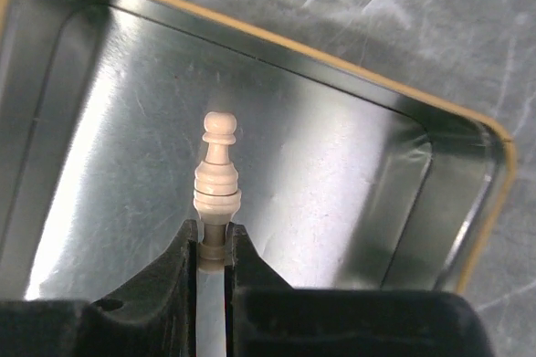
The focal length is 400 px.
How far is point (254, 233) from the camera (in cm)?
19.4
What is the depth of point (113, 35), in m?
0.174
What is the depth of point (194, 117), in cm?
18.3
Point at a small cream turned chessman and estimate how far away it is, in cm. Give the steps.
Pixel: (216, 193)
Edges: (217, 112), (217, 267)
Apparent span = 267 - 112 = 155 px
Physical span ≈ 5.3 cm
Distance = focal length × physical span / apparent span = 400 × 5.3 / 155 = 13.7 cm
